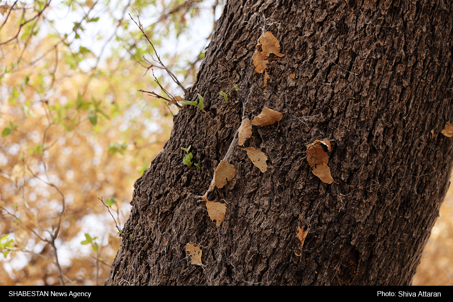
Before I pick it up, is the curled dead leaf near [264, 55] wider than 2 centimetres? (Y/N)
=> Y
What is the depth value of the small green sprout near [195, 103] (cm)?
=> 47
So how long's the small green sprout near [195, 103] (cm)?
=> 3
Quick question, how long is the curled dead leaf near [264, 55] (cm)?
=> 7
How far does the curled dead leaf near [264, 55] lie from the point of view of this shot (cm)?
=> 45
